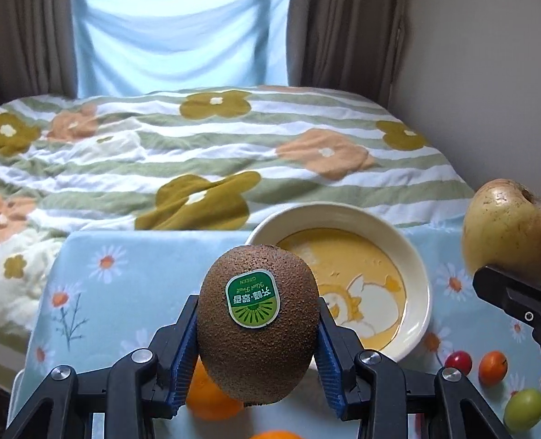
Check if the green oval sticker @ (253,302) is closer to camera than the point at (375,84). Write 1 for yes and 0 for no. 1
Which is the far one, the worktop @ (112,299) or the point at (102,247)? point at (102,247)
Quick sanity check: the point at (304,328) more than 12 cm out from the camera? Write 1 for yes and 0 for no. 0
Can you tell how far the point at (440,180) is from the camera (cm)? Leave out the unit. 71.9
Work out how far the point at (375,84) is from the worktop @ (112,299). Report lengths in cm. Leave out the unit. 149.8
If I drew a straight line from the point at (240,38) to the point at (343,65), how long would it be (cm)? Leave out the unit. 53.5
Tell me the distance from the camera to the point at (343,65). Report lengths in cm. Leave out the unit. 125.8
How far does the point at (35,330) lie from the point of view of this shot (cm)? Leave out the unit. 19.2
